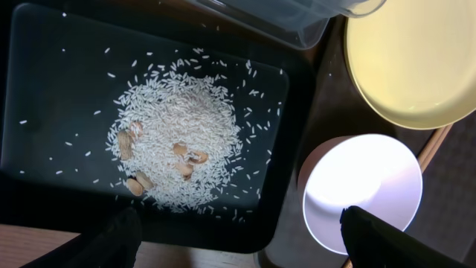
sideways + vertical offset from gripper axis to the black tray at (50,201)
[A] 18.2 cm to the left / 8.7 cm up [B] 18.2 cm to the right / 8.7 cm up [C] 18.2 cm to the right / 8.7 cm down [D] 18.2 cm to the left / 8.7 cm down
D
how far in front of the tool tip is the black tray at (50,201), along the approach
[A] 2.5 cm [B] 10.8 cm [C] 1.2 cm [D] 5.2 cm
B
